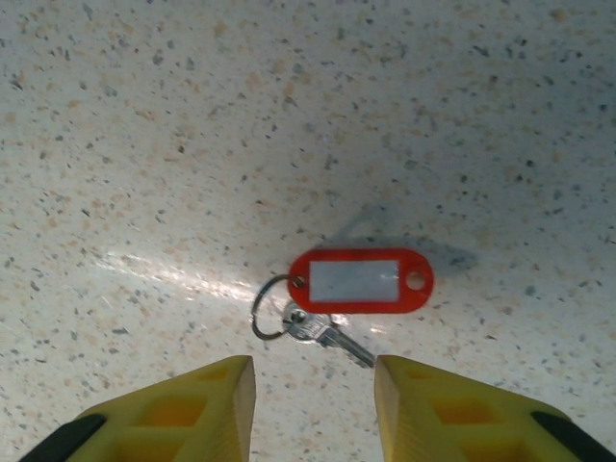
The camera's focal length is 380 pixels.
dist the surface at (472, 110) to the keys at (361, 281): 6.4 centimetres
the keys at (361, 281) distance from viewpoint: 12.8 centimetres
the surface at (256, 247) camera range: 12.9 centimetres
